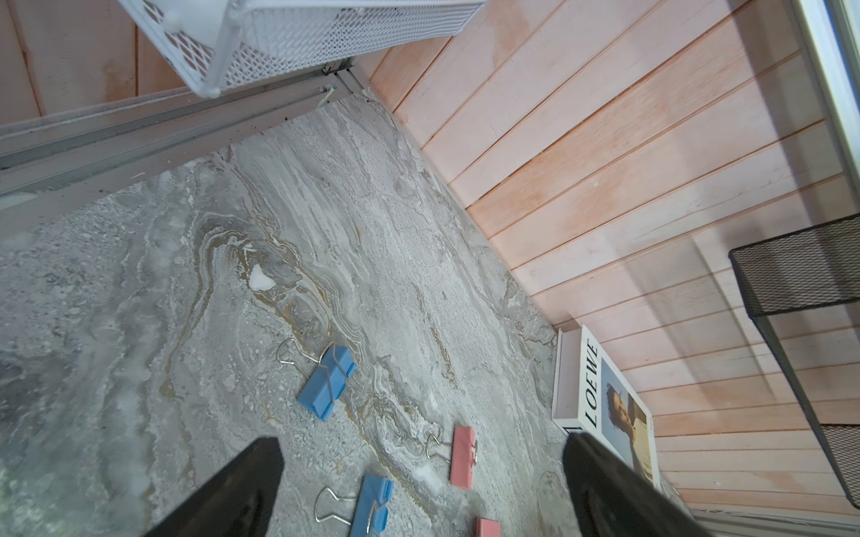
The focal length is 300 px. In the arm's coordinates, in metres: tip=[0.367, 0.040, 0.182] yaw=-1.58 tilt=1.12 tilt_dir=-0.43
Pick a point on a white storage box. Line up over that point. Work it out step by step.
White storage box: at (228, 43)
Going straight down, the gripper lands at: (266, 448)
Offset right in the image: about -0.085 m
Offset up in the image: about 0.118 m
Image right, in the arm's axes = (cos(yaw), sin(yaw)) = (cos(-1.58), sin(-1.58)) = (-0.009, -1.000)
Image up, in the arm's axes = (-sin(yaw), cos(yaw)) = (1.000, -0.009)
Move = offset right * image right + offset up * image up = -0.085 * (-0.009, -1.000) + 0.118 * (1.000, -0.009) = (0.119, 0.084) m
Target = tip + move = (0.367, 0.040) + (0.119, 0.084) = (0.486, 0.124) m
Distance to move = sqrt(0.119^2 + 0.084^2) = 0.146 m
Already lined up (within 0.02 m)? 0.146 >= 0.02, so no
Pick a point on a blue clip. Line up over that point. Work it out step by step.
Blue clip: at (377, 491)
Going straight down, the gripper lands at: (266, 448)
Offset right in the image: about 0.084 m
Offset up in the image: about -0.028 m
Image right, in the arm's axes = (cos(yaw), sin(yaw)) = (cos(-1.58), sin(-1.58)) = (-0.009, -1.000)
Image up, in the arm's axes = (-sin(yaw), cos(yaw)) = (1.000, -0.009)
Move = offset right * image right + offset up * image up = 0.084 * (-0.009, -1.000) + (-0.028) * (1.000, -0.009) = (-0.029, -0.084) m
Target = tip + move = (0.367, 0.040) + (-0.029, -0.084) = (0.338, -0.044) m
Distance to move = sqrt((-0.029)^2 + (-0.084)^2) = 0.089 m
Already lined up (within 0.02 m)? 0.089 >= 0.02, so no
